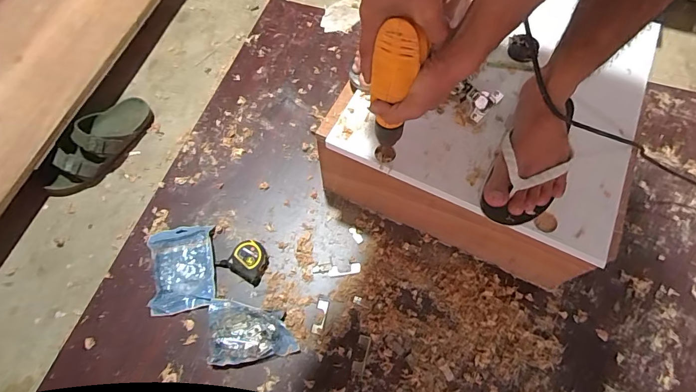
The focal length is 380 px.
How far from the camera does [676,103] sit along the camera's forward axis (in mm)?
948

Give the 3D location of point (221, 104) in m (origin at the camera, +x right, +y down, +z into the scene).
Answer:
(-0.313, -0.225, 0.941)

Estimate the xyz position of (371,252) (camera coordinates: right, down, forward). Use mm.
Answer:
(49, 115, 781)

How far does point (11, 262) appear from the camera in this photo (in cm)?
78.6

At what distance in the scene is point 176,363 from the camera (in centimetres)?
68.9

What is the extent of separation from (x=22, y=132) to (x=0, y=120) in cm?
5.8

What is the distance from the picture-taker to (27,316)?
2.399 feet

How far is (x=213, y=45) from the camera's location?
106.9 cm

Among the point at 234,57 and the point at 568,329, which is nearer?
the point at 568,329

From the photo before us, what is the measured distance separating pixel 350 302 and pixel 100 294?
48.9 cm

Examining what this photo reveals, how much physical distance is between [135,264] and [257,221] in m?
0.253

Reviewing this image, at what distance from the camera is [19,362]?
2.246ft

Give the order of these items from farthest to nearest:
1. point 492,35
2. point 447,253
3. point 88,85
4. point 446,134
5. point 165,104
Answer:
point 165,104 → point 88,85 → point 447,253 → point 446,134 → point 492,35

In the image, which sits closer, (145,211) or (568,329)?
(568,329)

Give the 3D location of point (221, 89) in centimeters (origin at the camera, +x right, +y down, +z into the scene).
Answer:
(-32.1, -27.0, 96.4)

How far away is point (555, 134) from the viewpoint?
0.566 m

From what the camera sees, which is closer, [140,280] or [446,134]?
[446,134]

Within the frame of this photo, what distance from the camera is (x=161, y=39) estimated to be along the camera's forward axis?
1060mm

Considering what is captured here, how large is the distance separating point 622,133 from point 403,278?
45.9 cm

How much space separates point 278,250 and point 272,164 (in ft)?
0.674

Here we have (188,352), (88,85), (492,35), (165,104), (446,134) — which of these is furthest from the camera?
(165,104)

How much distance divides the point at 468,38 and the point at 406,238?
1.602 feet

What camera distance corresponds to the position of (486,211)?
0.565 metres
